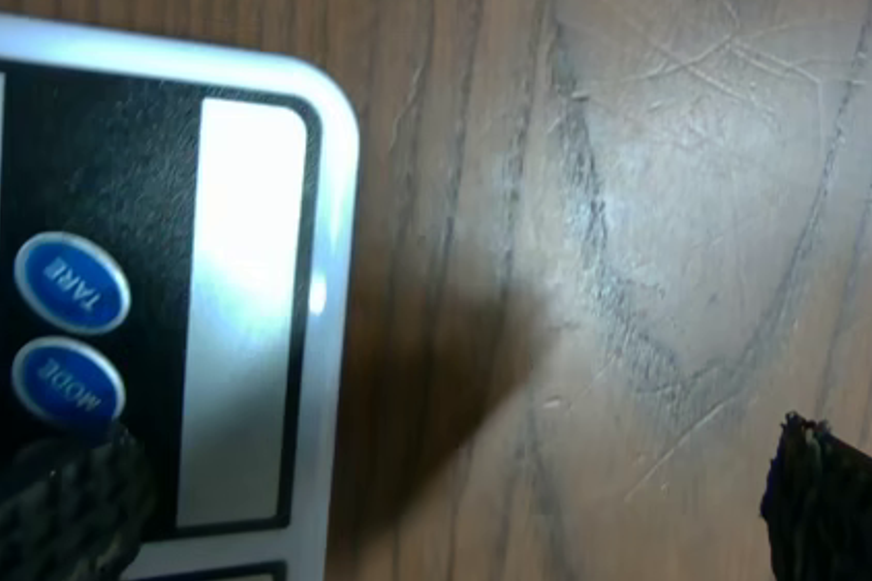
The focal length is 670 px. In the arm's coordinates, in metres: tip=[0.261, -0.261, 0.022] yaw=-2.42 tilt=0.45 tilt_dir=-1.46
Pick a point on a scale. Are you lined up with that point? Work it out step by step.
Scale: at (56, 170)
Where the gripper would land: (412, 391)
Error right in the picture ≈ -0.052 m
Error up in the picture ≈ 0.042 m
Picture right, in the arm's axes = (cos(yaw), sin(yaw)) = (cos(-2.42), sin(-2.42)) = (-0.751, -0.661)
Picture up, in the arm's axes = (-sin(yaw), cos(yaw)) = (0.661, -0.751)
Move = error right × picture right + error up × picture up = -0.052 × (-0.751, -0.661) + 0.042 × (0.661, -0.751) = (0.067, 0.003) m
Target = tip + move = (0.261, -0.261) + (0.067, 0.003) = (0.328, -0.258) m
Distance to move = √(0.067² + 0.003²) = 0.067 m
Lined up (within 0.02 m)? 0.067 ≥ 0.02, so no
